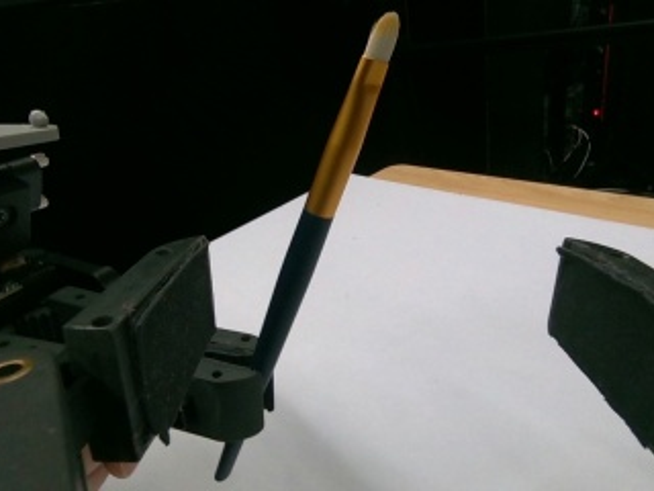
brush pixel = (319, 234)
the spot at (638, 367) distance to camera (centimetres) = 7
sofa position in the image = Not in the image.
